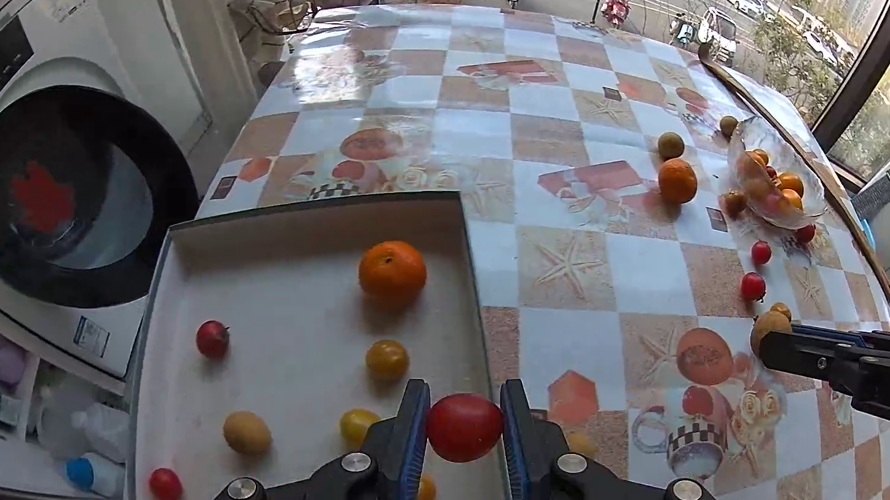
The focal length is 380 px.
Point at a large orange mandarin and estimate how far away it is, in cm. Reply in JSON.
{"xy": [391, 268], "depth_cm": 20.0}
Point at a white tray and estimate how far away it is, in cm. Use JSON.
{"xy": [275, 274], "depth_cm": 22.7}
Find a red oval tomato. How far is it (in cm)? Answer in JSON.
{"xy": [463, 424], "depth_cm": 10.7}
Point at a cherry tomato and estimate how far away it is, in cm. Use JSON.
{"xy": [166, 487], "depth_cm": 14.6}
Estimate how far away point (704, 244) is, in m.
0.263
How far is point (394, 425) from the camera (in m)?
0.095
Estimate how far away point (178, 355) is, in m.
0.197
